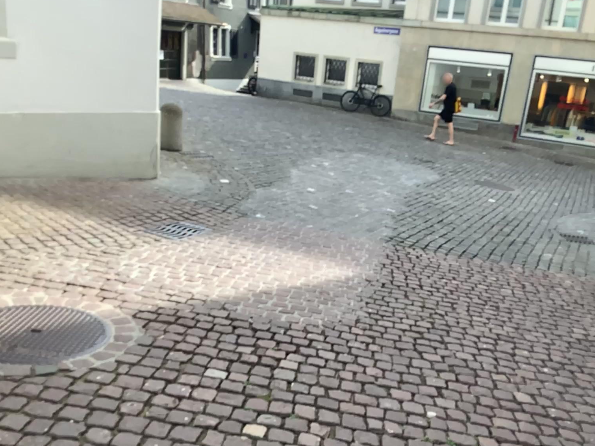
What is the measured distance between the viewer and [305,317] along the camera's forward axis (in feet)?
12.6

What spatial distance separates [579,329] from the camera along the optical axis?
14.4 feet

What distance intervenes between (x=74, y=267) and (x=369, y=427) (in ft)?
8.02

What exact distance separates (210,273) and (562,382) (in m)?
2.36

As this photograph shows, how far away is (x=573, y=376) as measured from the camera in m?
3.48

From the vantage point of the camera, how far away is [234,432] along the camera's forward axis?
8.07ft

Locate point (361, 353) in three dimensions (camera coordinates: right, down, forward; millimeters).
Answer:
(353, 721, 3432)

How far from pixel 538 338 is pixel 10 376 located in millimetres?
3130

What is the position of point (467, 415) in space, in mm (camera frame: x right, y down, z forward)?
(786, 888, 2846)

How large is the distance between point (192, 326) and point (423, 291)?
201 centimetres

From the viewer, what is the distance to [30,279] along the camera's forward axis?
153 inches

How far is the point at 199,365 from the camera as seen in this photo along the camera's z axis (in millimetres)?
3009

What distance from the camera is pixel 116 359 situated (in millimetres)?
2972

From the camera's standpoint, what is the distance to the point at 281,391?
2855 millimetres

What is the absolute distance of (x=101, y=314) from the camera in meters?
3.45

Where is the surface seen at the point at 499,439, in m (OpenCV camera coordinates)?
(0.88, 0.94, 2.66)
